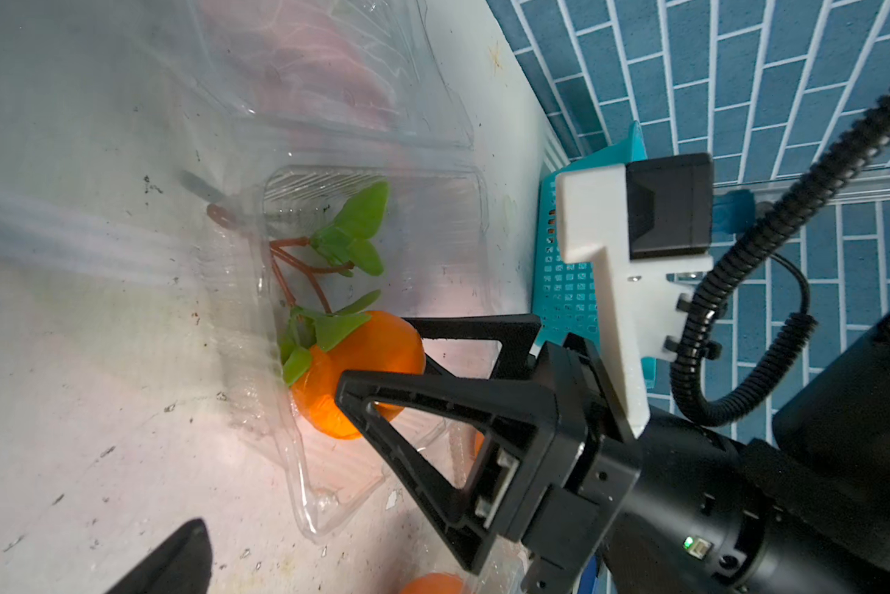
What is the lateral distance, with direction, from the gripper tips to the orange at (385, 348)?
Left: 1.1 cm
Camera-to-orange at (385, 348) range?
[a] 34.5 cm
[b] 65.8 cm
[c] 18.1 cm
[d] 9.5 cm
[c] 18.1 cm
